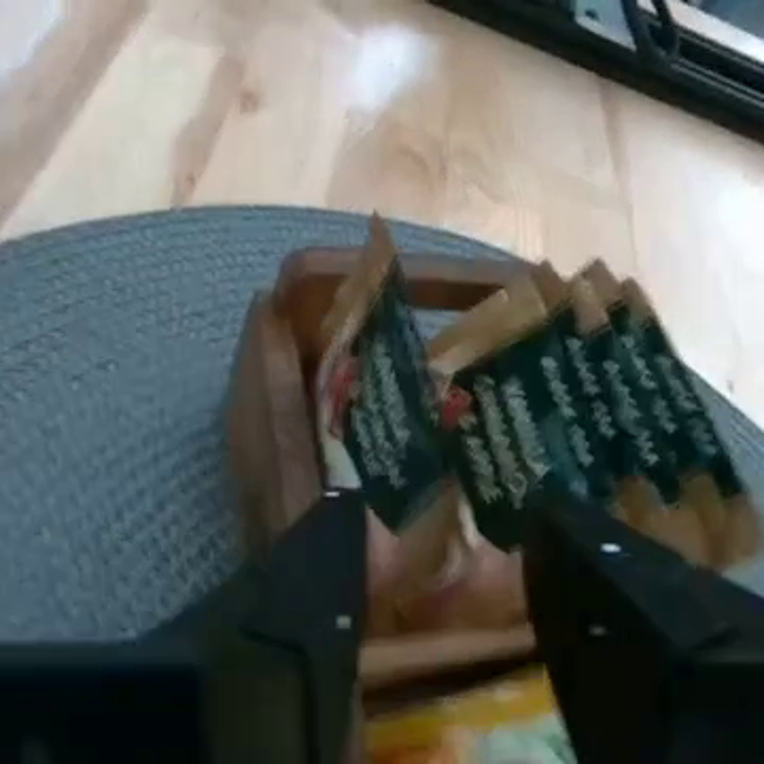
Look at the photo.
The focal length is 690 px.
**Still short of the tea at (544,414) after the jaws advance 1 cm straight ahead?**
Yes.

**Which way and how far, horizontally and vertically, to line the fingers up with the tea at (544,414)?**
2.1 cm right, 0.4 cm up.

